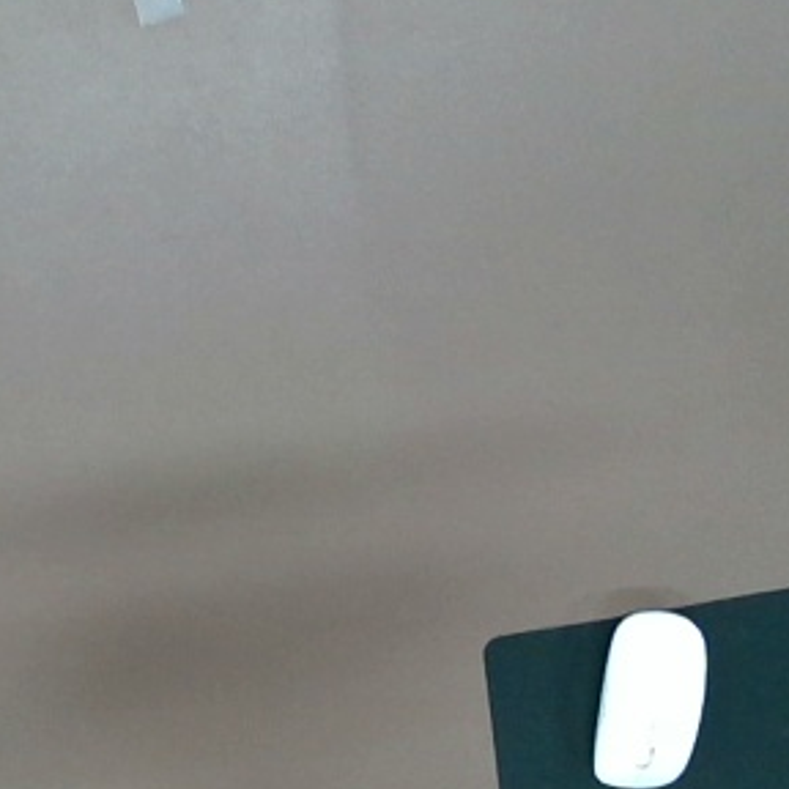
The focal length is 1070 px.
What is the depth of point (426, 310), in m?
0.585
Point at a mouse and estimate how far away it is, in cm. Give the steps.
Pixel: (656, 675)
Edges: (604, 693), (701, 708)
Size in pixels = √((701 - 604)² + (708 - 693)²) = 98 px
Actual size ≈ 5.9 cm
Distance = focal length · actual size / size in pixels = 1070 · 5.9 / 98 = 64.4 cm
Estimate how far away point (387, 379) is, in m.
0.593
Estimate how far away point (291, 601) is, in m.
0.620
